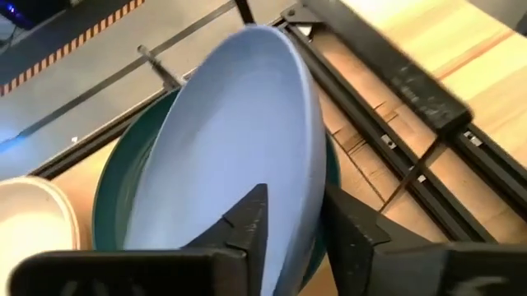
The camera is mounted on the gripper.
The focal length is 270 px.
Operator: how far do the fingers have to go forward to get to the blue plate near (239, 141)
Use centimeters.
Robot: Approx. 7.3 cm.
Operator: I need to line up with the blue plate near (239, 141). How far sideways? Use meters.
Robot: Best guess: 0.031 m left.
